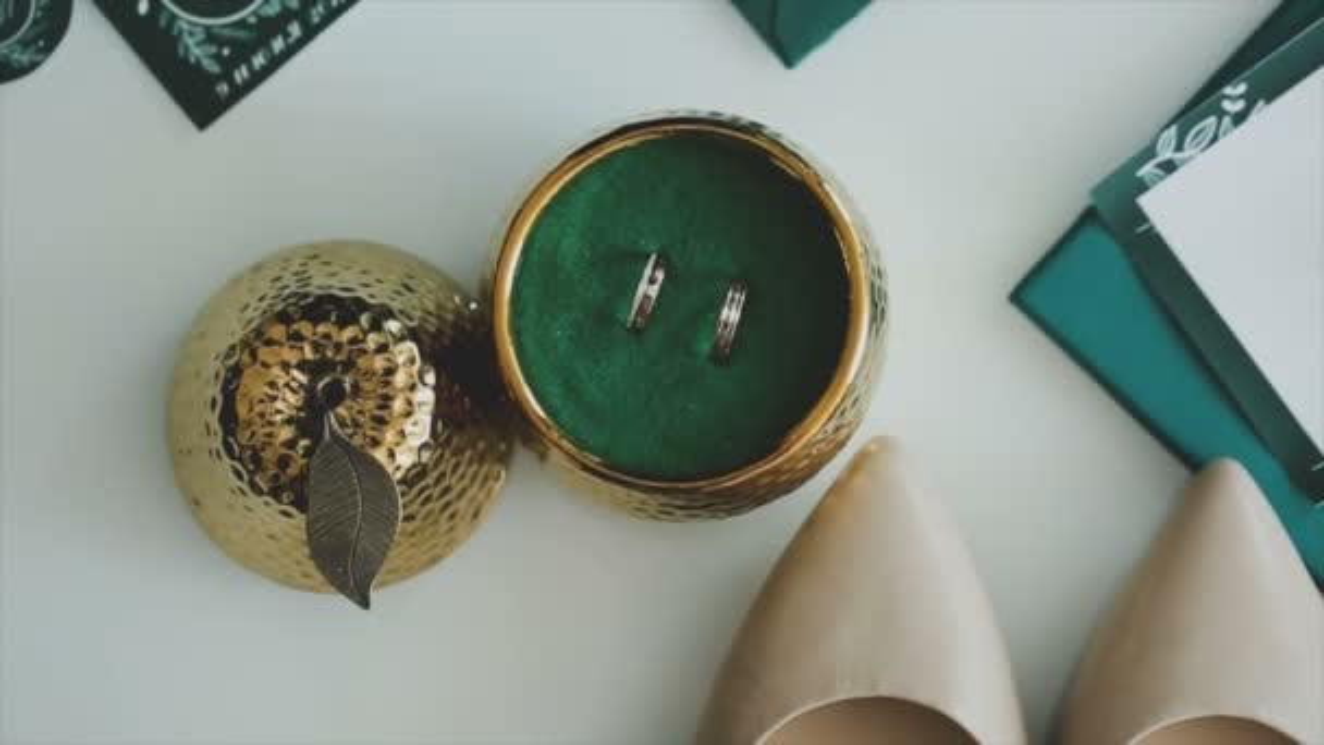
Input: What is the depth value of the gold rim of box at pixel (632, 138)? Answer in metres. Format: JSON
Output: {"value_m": 0.522}
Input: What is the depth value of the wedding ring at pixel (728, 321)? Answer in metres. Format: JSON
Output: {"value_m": 0.514}
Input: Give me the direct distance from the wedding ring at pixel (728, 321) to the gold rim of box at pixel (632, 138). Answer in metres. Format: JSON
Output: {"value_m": 0.051}
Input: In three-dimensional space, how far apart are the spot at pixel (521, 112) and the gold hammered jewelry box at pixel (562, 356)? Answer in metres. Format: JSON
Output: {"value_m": 0.094}
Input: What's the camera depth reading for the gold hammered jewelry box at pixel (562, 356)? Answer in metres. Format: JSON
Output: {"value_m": 0.523}
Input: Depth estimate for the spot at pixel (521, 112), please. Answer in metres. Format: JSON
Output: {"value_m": 0.587}
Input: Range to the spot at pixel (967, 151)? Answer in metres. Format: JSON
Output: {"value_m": 0.583}
